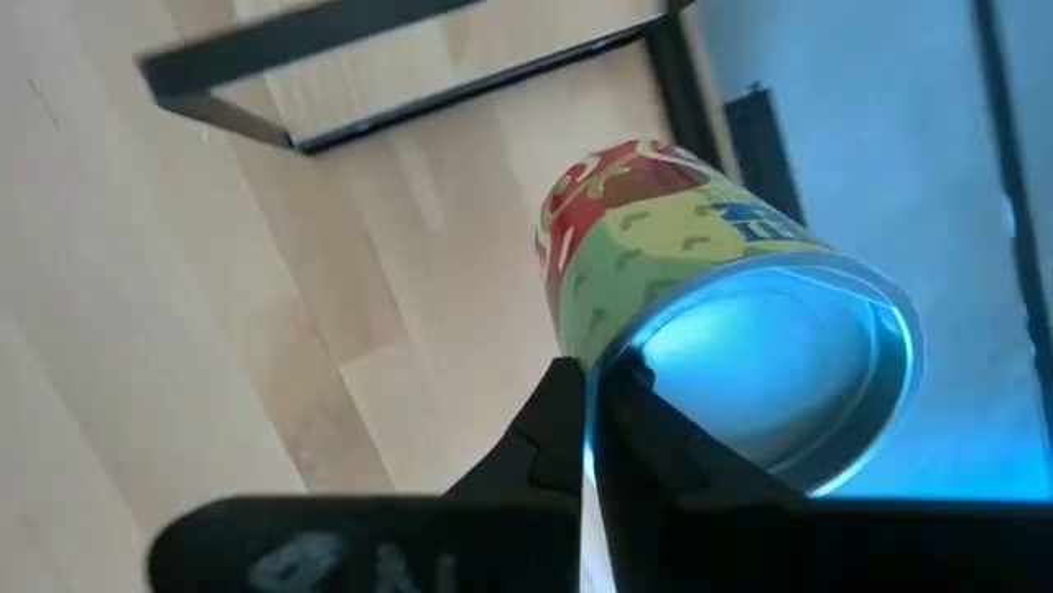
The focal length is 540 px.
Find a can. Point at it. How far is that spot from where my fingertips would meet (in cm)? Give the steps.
Where the fingertips would meet: at (576, 382), depth: about 10.9 cm
Can: at (696, 282), depth: about 9.1 cm
Ahead = object depth - fingertip depth = 9.1 - 10.9 = -1.8 cm
Right of the fingertips: about 1.9 cm
Down from the fingertips: about -2.0 cm
Distance = sqrt(ahead^2 + right^2 + down^2) = sqrt((-1.8)^2 + 1.9^2 + (-2.0)^2) = 3.3 cm
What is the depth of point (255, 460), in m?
0.318
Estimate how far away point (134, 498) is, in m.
0.308
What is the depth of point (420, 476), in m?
0.339
